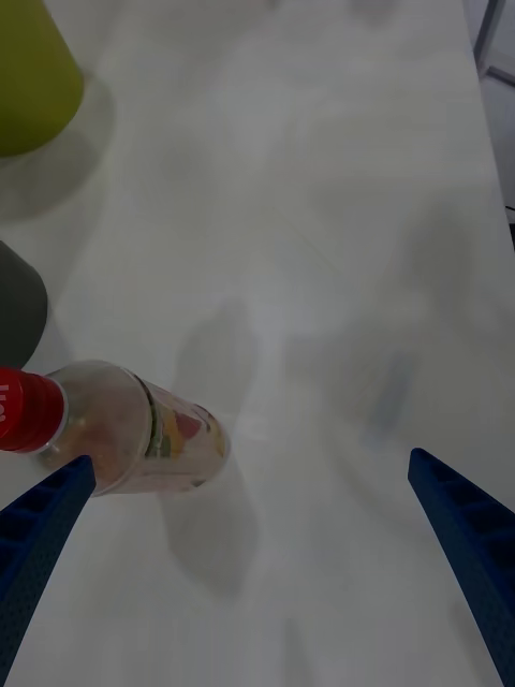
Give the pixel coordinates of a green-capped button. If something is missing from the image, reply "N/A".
N/A
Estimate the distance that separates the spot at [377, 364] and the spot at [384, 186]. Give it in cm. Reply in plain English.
Roughly 16.6 cm.
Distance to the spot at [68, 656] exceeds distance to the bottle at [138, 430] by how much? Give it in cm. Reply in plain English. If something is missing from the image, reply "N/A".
by 12.1 cm
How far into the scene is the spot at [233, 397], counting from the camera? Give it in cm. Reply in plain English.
The camera is 35.2 cm from the spot at [233, 397].
